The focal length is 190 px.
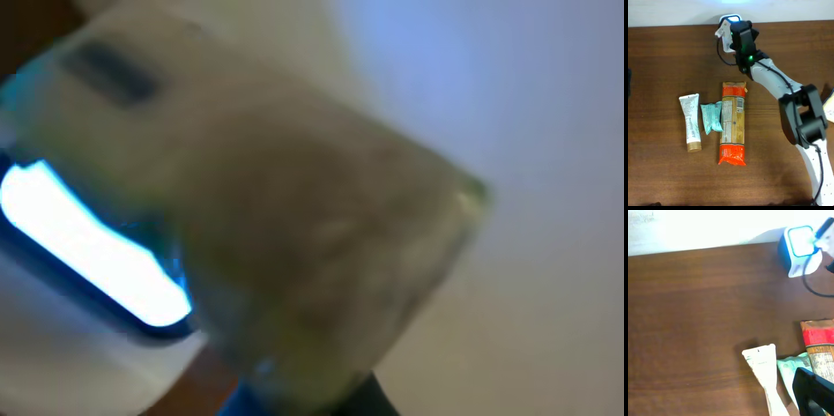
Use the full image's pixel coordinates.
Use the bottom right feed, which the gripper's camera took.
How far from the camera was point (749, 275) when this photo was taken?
1.896ft

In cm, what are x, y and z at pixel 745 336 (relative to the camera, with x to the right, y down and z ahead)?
(3.6, 6.2, 49.8)

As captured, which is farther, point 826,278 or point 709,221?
point 826,278

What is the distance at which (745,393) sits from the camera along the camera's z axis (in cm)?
44.1

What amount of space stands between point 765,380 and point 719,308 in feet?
0.71

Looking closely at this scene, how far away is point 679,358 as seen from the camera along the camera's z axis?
1.501 feet

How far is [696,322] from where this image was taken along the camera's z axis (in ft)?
1.64

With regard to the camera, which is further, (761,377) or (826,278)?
(826,278)

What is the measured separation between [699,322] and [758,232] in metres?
0.33

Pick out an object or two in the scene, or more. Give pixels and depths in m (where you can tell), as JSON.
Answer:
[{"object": "white tube", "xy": [766, 373], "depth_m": 0.440}, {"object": "long orange packet", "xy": [826, 352], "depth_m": 0.466}, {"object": "blue-and-white scanner", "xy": [798, 247], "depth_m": 0.541}, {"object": "teal packet", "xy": [793, 370]}]

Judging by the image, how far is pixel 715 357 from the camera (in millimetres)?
468

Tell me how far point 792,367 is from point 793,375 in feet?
0.06

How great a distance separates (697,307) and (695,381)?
197 mm

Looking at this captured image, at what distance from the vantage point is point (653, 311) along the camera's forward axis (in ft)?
1.65

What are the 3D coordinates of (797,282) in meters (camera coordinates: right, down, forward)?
(0.193, -0.090, 0.583)

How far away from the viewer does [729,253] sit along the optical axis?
60.8cm

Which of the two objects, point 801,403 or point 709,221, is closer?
point 801,403

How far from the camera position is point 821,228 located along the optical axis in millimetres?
405
